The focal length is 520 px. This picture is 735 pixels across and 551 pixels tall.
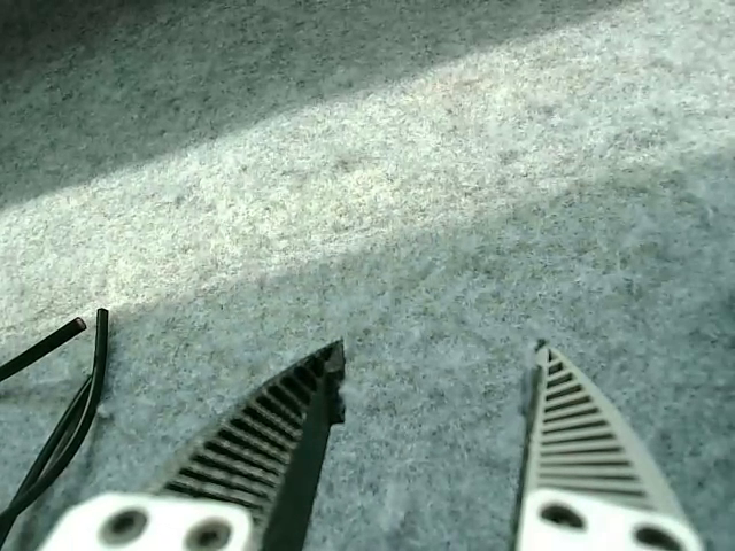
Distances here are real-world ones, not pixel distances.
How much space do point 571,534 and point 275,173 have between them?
0.185 meters

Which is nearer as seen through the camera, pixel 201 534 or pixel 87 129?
pixel 201 534

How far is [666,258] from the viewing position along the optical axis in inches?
6.82

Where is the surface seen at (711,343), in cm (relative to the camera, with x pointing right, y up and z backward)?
(10.5, -2.1, -15.9)

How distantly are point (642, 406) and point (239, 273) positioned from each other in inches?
5.80

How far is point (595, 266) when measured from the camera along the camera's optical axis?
0.177 m

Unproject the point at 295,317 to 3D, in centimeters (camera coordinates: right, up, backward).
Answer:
(-2.7, -1.5, -19.2)

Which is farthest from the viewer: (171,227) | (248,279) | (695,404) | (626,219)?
(171,227)

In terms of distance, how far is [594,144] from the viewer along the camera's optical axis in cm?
19.8

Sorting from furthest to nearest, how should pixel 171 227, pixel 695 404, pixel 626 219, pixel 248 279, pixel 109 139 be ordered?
pixel 109 139, pixel 171 227, pixel 248 279, pixel 626 219, pixel 695 404

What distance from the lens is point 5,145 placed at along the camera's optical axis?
275 mm

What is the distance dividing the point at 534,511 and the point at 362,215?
14.4 cm

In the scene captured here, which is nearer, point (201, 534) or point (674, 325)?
point (201, 534)

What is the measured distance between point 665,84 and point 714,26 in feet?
0.124

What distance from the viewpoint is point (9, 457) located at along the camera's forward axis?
192mm

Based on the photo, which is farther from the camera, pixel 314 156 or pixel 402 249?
pixel 314 156

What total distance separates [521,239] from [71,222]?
198 millimetres

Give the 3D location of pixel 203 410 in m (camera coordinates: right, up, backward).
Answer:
(-0.058, -0.047, -0.184)

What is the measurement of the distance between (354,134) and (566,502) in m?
0.179

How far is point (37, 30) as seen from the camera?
0.316m

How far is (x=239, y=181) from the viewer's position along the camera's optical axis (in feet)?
0.743

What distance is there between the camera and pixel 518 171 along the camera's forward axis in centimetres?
20.0

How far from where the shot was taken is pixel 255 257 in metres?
0.207
